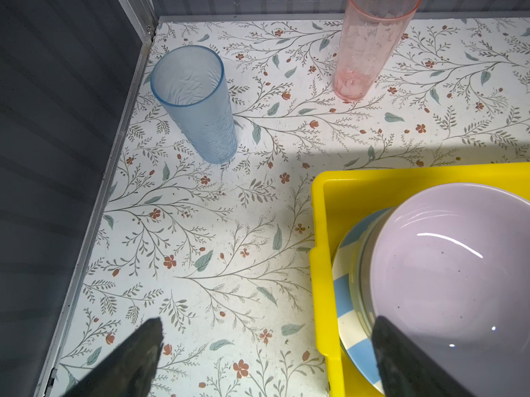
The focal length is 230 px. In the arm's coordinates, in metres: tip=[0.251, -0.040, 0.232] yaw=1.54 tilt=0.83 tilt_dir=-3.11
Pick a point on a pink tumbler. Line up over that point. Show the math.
Pink tumbler: pixel (377, 20)
Spot straight below the gripper: (274, 305)
Offset right in the image ≈ 0.128 m
Offset up in the image ≈ 0.291 m
Image right, in the arm's axes = (cos(yaw), sin(yaw)) = (cos(1.54), sin(1.54)) = (0.031, 1.000)
Image up, in the arm's axes = (-sin(yaw), cos(yaw)) = (-1.000, 0.031)
Move = offset right · image right + offset up · image up = 0.128 · (0.031, 1.000) + 0.291 · (-1.000, 0.031) = (-0.287, 0.137) m
Goal = tip + move = (0.251, -0.040) + (-0.287, 0.137) = (-0.036, 0.097) m
Distance to move = √((-0.287)² + 0.137²) = 0.318 m
Already lined up (within 0.02 m)? 0.318 ≥ 0.02, so no
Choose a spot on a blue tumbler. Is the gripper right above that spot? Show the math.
Blue tumbler: pixel (189, 86)
Spot straight below the gripper: (274, 305)
Offset right in the image ≈ -0.108 m
Offset up in the image ≈ 0.260 m
Image right, in the arm's axes = (cos(yaw), sin(yaw)) = (cos(1.54), sin(1.54)) = (0.031, 1.000)
Image up, in the arm's axes = (-sin(yaw), cos(yaw)) = (-1.000, 0.031)
Move = offset right · image right + offset up · image up = -0.108 · (0.031, 1.000) + 0.260 · (-1.000, 0.031) = (-0.263, -0.100) m
Goal = tip + move = (0.251, -0.040) + (-0.263, -0.100) = (-0.012, -0.140) m
Distance to move = √((-0.263)² + (-0.100)²) = 0.281 m
Lined up (within 0.02 m)? 0.281 ≥ 0.02, so no
